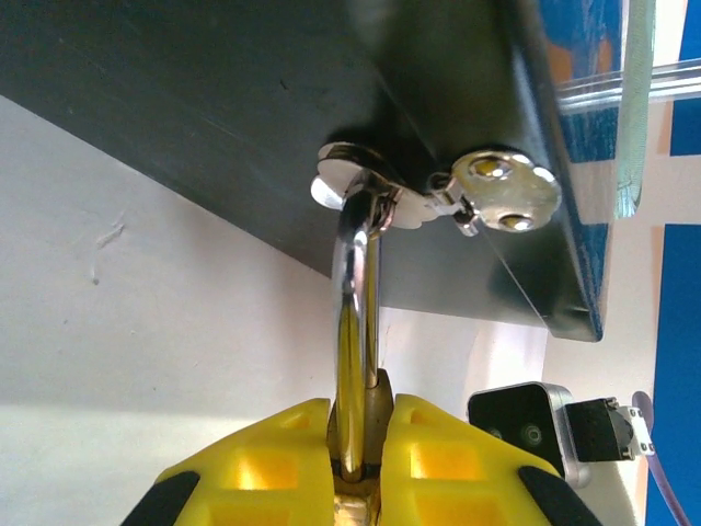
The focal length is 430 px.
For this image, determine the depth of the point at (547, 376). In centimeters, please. 60.9 cm
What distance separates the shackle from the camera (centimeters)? 6.4 cm
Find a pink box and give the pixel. I don't see the pink box anywhere in the frame.
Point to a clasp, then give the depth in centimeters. (366, 187), 6.4 cm
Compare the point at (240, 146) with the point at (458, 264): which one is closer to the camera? the point at (240, 146)
